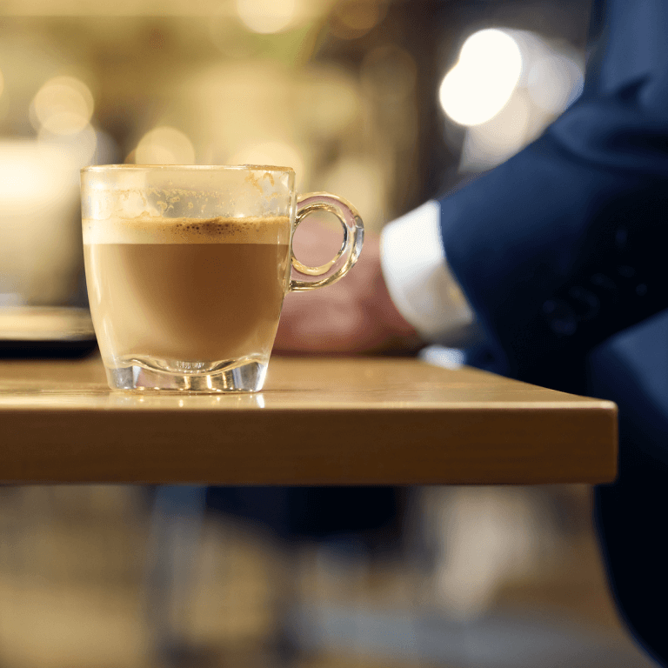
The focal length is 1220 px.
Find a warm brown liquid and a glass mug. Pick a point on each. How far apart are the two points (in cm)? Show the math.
Warm brown liquid: pixel (187, 298), depth ≈ 44.2 cm
Glass mug: pixel (196, 270), depth ≈ 44.1 cm
Difference across the image ≈ 1.1 cm
Depth difference = 44.2 - 44.1 = 0.1 cm
Total distance = sqrt(difference across the image^2 + depth difference^2) = sqrt(1.1^2 + 0.1^2) = 1.1 cm
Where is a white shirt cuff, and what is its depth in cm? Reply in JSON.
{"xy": [424, 277], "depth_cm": 65.7}
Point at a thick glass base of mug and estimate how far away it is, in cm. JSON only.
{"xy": [188, 374], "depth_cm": 45.0}
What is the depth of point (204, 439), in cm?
39.0
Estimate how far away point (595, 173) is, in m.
0.581
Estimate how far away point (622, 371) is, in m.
0.665
